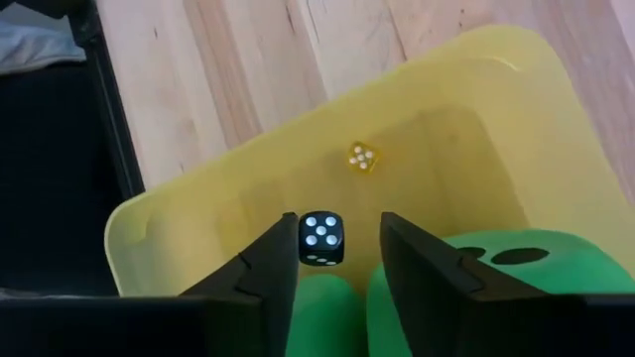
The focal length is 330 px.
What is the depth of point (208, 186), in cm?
20.7
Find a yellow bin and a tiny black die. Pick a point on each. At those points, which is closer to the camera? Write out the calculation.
Yellow bin: pixel (199, 212), depth: about 21.0 cm
Tiny black die: pixel (322, 238), depth: about 10.2 cm
Compare the depths: 10.2 < 21.0
Answer: tiny black die
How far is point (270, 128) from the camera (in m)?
0.193
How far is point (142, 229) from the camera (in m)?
0.218
